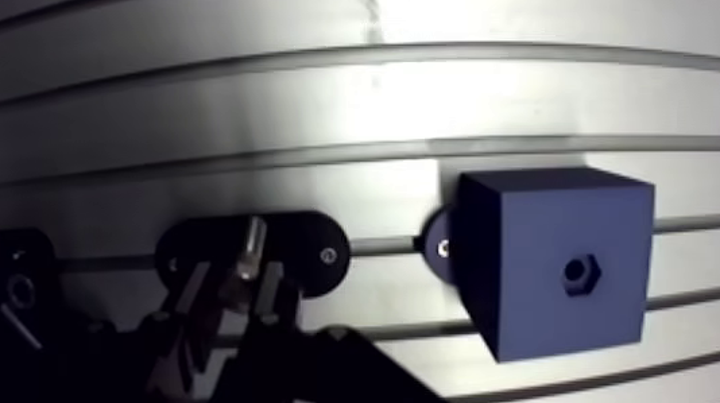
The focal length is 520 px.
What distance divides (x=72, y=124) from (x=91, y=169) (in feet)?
0.091

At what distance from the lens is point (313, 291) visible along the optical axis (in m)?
0.262

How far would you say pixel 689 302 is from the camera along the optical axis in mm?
287

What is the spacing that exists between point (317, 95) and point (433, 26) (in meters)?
0.069

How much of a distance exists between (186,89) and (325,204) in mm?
94

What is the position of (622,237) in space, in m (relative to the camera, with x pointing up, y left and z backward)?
(-0.014, -0.112, -0.200)

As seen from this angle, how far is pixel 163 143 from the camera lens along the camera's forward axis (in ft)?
0.841

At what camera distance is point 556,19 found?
25.1 centimetres

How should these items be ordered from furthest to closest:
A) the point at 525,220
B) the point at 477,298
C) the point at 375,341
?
the point at 375,341, the point at 477,298, the point at 525,220

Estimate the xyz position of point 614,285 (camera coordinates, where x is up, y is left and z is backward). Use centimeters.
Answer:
(-3.5, -11.1, -20.4)

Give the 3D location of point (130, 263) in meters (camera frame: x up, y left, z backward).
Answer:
(-0.034, 0.131, -0.272)

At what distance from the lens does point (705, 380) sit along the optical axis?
0.296 meters

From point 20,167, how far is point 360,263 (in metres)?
0.206

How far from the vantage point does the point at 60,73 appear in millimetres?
246

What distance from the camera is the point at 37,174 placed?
0.256m

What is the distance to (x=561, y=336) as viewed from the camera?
0.207 m

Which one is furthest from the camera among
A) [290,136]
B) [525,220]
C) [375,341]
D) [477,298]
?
[375,341]

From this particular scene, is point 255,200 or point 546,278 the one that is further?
point 255,200

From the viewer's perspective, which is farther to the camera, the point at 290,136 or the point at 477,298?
the point at 290,136

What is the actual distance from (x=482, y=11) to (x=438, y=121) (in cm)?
6.3

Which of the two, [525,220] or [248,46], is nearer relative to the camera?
[525,220]

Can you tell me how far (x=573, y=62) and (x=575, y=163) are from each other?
55 mm

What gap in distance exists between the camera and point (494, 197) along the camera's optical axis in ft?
0.676
